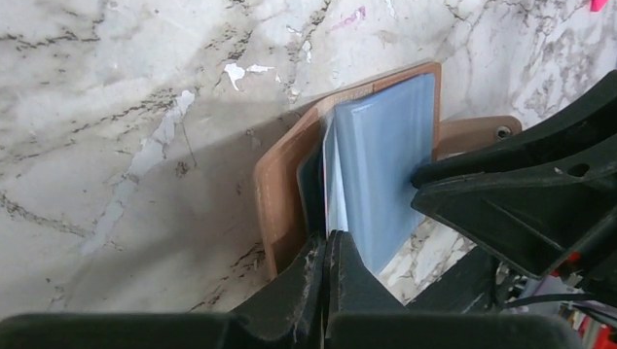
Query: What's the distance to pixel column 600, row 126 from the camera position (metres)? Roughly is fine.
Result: 0.20 metres
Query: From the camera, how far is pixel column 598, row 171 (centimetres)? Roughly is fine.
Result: 17 centimetres
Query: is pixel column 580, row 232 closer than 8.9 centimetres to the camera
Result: no
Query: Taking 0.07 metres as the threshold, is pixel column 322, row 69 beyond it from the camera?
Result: yes
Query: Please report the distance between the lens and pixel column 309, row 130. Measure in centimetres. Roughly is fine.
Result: 17 centimetres
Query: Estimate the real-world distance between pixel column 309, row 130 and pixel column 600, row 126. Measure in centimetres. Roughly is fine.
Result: 15 centimetres
